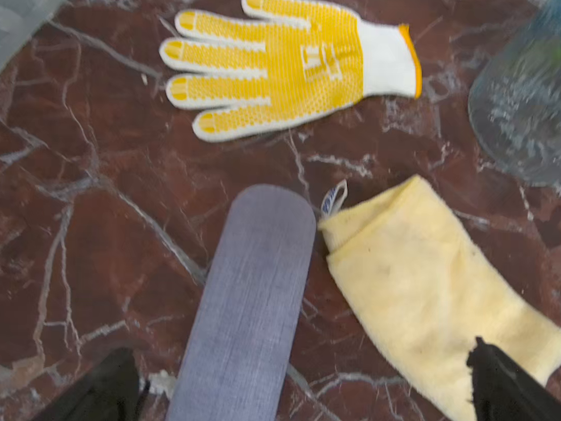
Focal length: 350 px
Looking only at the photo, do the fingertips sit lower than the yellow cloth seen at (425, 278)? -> Yes
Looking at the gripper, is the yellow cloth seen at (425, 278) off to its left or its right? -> Right
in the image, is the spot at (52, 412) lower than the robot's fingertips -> Yes
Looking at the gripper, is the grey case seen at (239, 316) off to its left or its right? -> Left
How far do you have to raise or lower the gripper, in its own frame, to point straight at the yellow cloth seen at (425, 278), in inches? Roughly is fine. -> Down by 3in
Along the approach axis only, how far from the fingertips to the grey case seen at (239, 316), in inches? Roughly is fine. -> 3in
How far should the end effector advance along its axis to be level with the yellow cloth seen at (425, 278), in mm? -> 112mm
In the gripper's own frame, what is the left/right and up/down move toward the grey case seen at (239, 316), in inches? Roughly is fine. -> Left by 1in, then down by 3in
